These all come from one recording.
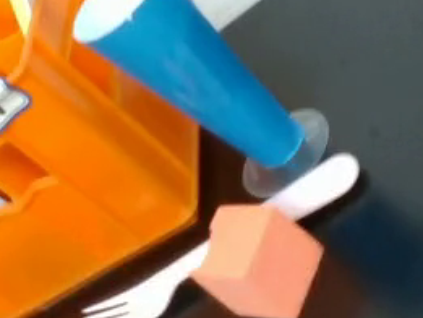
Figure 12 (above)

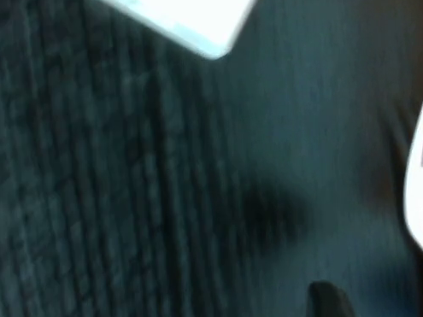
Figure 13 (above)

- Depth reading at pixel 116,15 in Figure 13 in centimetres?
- 12.8 cm
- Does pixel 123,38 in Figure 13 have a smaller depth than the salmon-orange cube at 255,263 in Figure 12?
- yes
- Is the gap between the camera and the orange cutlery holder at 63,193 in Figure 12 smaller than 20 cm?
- no
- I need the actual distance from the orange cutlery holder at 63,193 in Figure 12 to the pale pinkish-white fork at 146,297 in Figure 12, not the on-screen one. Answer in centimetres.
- 5.1 cm
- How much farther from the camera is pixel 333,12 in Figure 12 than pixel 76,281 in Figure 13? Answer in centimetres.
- 27.3 cm
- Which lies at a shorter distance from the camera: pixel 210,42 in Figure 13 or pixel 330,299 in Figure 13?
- pixel 330,299 in Figure 13
